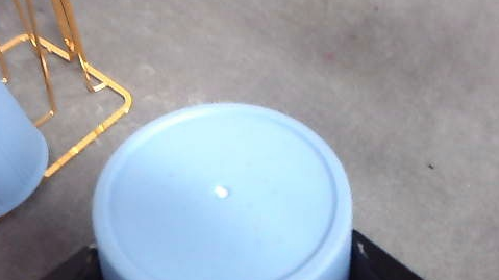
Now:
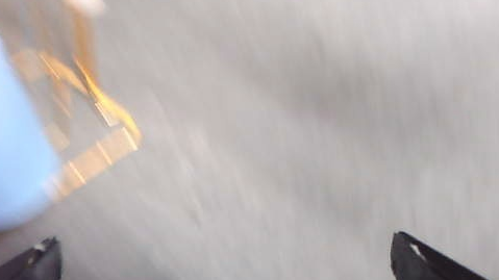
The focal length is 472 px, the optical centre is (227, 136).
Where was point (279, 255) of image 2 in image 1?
hidden
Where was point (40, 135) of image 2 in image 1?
[10, 118]
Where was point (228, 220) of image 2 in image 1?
hidden
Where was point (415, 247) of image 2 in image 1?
on the gripper
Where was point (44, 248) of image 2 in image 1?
on the gripper
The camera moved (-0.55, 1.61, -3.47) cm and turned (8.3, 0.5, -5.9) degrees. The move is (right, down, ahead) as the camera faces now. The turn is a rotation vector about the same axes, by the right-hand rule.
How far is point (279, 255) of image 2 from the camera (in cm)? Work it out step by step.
Match in image 1: hidden, so can't triangulate
Estimated depth ≈ 36.7 cm
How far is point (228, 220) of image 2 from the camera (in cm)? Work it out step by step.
Match in image 1: hidden, so can't triangulate
Estimated depth ≈ 38.2 cm
